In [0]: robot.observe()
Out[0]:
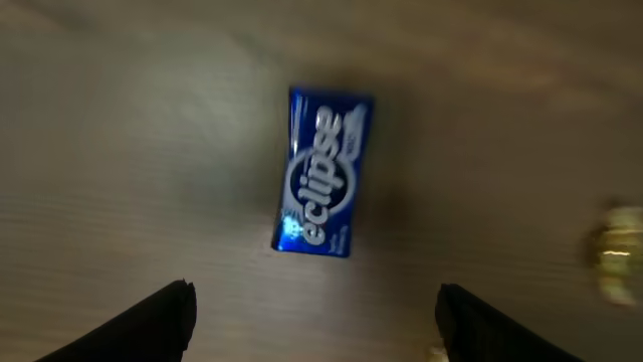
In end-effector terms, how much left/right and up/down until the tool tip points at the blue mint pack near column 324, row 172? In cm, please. right 0.1 and up 0.9
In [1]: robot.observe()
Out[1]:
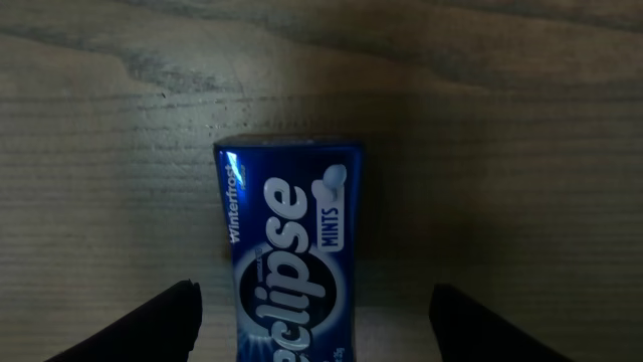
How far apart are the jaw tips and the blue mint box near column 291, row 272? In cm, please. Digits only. 1.7
